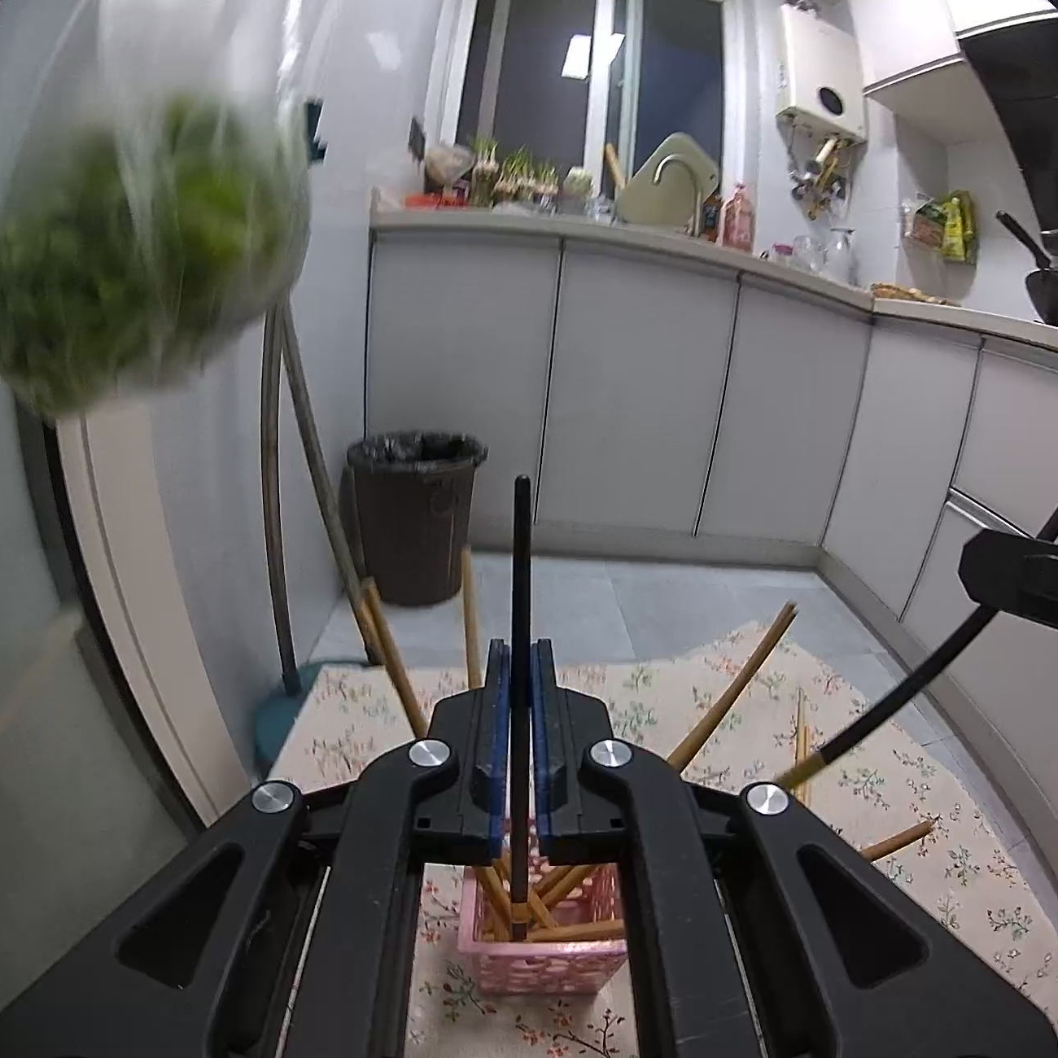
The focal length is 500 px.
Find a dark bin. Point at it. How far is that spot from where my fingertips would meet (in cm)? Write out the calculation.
Where the fingertips would meet: pixel (522, 662), depth ≈ 13.1 cm
Dark bin: pixel (412, 479), depth ≈ 85.2 cm
Forward = object depth - fingertip depth = 85.2 - 13.1 = 72.1 cm
Right of the fingertips ≈ -19.2 cm
Down from the fingertips ≈ -12.5 cm
Total distance = √(forward² + right² + down²) = √(72.1² + (-19.2)² + (-12.5)²) = 75.7 cm
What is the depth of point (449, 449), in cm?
102.9
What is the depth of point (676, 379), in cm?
103.9
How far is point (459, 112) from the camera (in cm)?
128.9
